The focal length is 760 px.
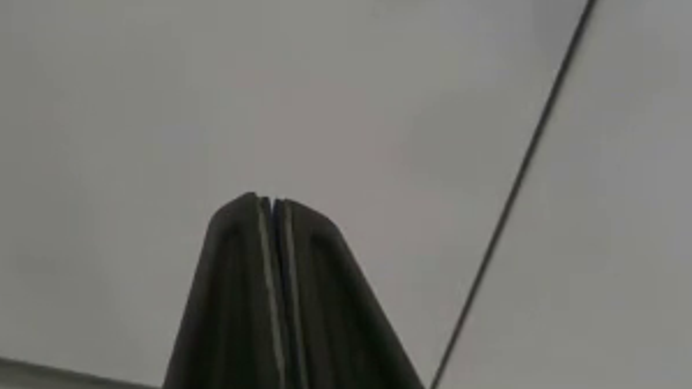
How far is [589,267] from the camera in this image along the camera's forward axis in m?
0.527

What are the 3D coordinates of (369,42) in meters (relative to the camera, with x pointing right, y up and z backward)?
(0.010, 0.078, -0.408)

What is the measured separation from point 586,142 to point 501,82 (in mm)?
65

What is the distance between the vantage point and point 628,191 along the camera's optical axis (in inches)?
18.73

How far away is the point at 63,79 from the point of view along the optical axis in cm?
43.0

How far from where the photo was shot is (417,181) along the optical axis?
47.8 cm

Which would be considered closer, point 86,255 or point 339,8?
point 339,8

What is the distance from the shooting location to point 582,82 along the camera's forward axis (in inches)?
16.57

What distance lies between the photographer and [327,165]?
0.471 meters

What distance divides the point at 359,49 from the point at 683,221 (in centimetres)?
22.9

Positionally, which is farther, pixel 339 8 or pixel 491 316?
pixel 491 316

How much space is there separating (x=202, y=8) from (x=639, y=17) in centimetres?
21.3

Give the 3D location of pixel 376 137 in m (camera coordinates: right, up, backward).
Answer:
(0.015, 0.032, -0.454)

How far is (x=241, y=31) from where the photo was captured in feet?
1.328

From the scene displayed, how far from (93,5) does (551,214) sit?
0.300m

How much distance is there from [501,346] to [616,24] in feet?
0.932

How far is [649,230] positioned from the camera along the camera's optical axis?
1.631 ft

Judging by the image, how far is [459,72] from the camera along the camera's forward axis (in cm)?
42.0

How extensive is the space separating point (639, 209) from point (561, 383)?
0.202m

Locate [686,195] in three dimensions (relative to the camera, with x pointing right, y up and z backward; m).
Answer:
(0.193, -0.002, -0.475)

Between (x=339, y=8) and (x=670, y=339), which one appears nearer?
(x=339, y=8)
